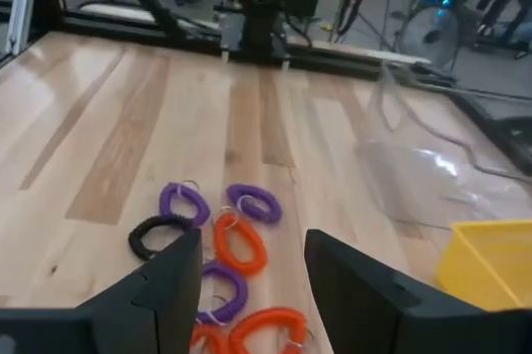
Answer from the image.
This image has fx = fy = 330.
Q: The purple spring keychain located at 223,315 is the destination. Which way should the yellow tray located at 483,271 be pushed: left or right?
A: left
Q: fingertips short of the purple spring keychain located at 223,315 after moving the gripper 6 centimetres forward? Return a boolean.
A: true
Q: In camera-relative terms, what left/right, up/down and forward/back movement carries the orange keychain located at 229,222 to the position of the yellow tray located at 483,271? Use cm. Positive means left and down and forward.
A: [-18.2, 2.9, -6.5]
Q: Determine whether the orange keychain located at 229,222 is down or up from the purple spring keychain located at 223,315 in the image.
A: up
